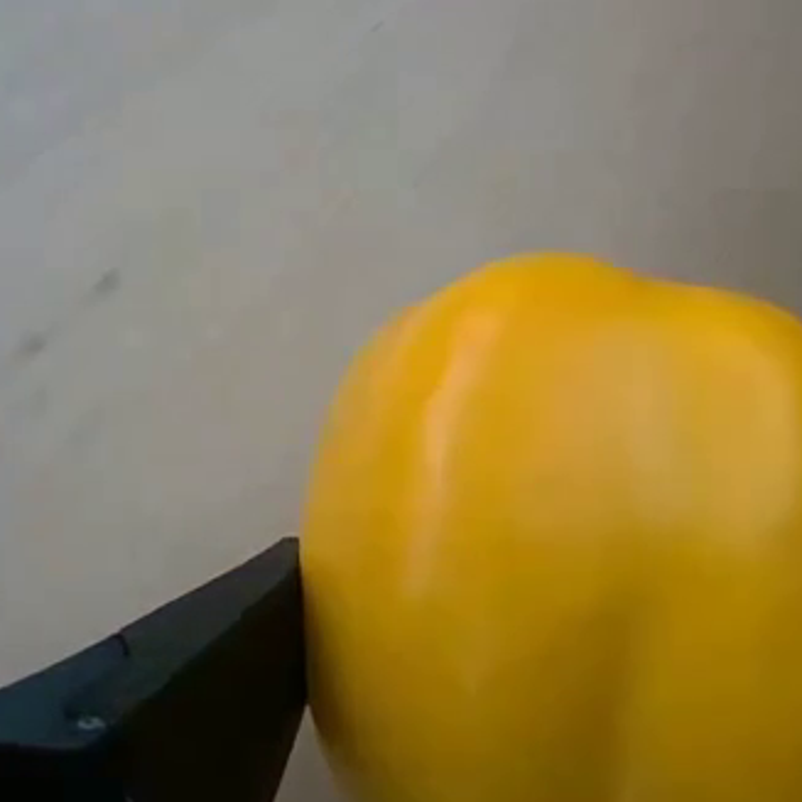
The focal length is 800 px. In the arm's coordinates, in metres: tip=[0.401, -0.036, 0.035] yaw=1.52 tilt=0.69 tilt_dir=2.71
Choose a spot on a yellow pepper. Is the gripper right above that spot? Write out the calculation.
Yellow pepper: at (599, 570)
Where the gripper would land: (556, 581)
Error right in the image ~ -0.009 m (as if seen from straight overhead; perspective puts the point's pixel right of the landing spot)
Error up in the image ~ -0.002 m
Image right, in the arm's axes = (cos(yaw), sin(yaw)) = (cos(1.52), sin(1.52)) = (0.051, 0.999)
Image up, in the arm's axes = (-sin(yaw), cos(yaw)) = (-0.999, 0.051)
Move = error right * image right + error up * image up = -0.009 * (0.051, 0.999) + (-0.002) * (-0.999, 0.051) = (0.002, -0.009) m
New position = tip + move = (0.401, -0.036) + (0.002, -0.009) = (0.403, -0.045) m
Distance to move = sqrt(0.002**2 + (-0.009)**2) = 0.009 m
Lined up (within 0.02 m)? 0.009 < 0.02, so yes
